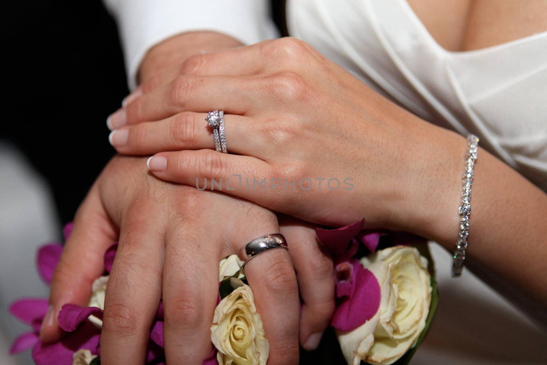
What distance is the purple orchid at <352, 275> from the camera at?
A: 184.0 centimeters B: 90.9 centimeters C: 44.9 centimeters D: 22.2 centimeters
D
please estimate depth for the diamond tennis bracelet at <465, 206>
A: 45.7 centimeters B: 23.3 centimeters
B
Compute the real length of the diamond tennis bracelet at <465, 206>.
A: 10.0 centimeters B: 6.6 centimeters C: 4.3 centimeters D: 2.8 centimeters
B
